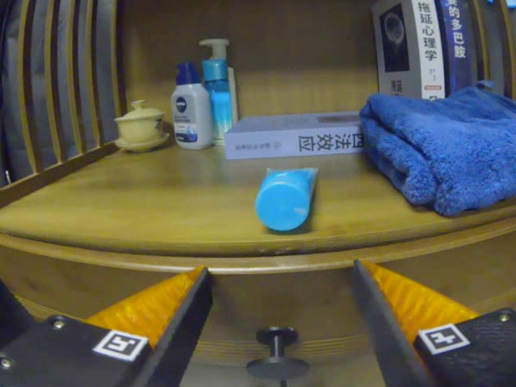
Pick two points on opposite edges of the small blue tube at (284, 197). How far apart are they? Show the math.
True size ≈ 3.1 cm
Edges: (258, 192), (309, 202)
Size in the image = √((309 - 258)² + (202 - 192)²) = 52 px
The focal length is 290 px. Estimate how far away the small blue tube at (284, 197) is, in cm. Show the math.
Depth = focal length · true size / size in the image = 290 · 3.1 / 52 = 17.3 cm
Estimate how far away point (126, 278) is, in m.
0.15
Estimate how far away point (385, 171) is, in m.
0.26
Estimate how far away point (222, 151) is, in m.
0.43
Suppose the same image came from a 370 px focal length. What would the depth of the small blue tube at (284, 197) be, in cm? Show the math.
Depth = focal length · true size / size in the image = 370 · 3.1 / 52 = 22.1 cm
